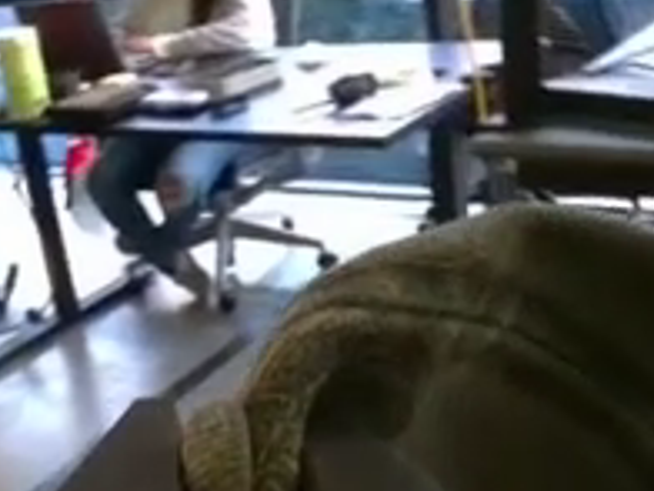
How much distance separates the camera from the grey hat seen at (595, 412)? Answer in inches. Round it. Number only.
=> 5
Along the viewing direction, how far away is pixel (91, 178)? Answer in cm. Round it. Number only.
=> 345
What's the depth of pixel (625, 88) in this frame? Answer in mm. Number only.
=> 1269
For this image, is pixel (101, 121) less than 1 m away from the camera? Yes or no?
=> no
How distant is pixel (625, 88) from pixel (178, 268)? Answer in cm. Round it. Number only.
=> 239
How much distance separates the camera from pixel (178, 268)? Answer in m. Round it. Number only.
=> 3.50
